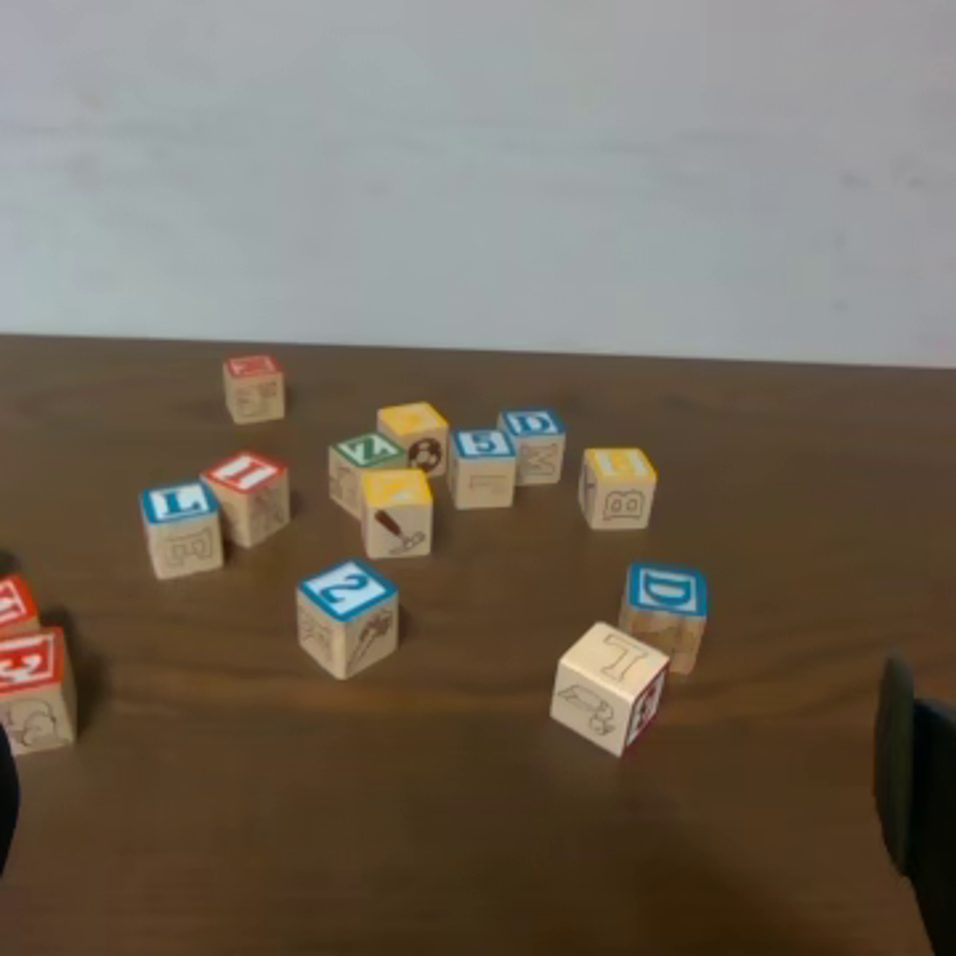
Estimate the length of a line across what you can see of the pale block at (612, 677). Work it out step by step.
Real size ≈ 4.0 cm
Edge pixels: (582, 734), (634, 638)
Size in pixels = √((634 − 582)² + (734 − 638)²) = 109 px
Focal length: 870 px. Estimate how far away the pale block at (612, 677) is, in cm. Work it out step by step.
Depth = focal length × real size ÷ size in pixels = 870 × 4.0 ÷ 109 = 31.9 cm
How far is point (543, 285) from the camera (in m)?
0.603
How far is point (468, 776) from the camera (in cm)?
30.2
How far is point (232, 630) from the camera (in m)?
0.361
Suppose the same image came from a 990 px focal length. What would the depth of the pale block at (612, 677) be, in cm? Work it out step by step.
Depth = focal length × real size ÷ size in pixels = 990 × 4.0 ÷ 109 = 36.3 cm
